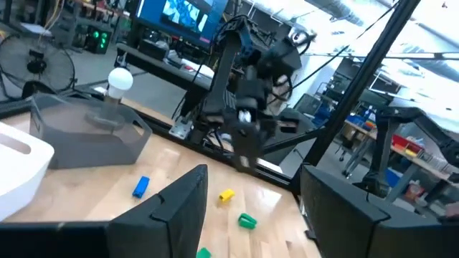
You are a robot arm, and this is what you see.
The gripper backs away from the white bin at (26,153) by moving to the right.
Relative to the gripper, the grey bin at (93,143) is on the left.
